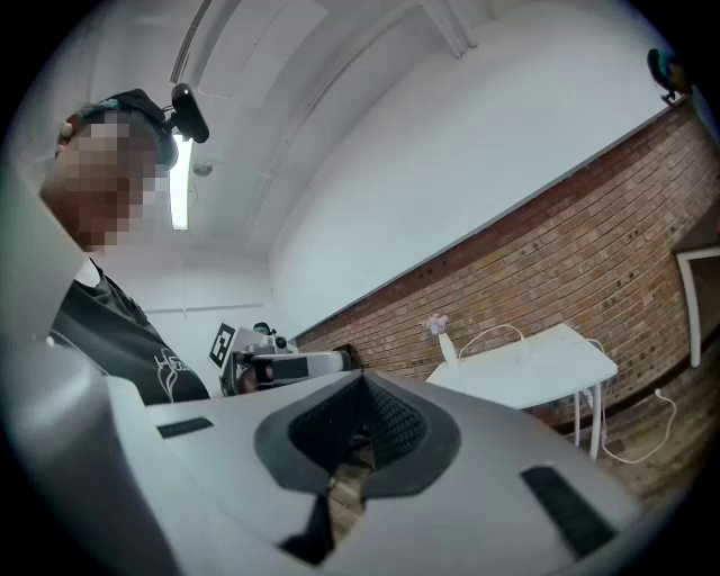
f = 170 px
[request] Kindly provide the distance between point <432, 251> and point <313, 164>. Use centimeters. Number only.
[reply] 185.3
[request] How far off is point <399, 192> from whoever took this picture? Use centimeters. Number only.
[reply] 112.5
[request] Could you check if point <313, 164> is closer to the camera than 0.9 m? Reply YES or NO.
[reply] NO
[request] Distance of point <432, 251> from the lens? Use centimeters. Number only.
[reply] 99.4
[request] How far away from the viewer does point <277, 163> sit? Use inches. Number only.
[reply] 64.0
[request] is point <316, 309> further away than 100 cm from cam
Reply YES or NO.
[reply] YES
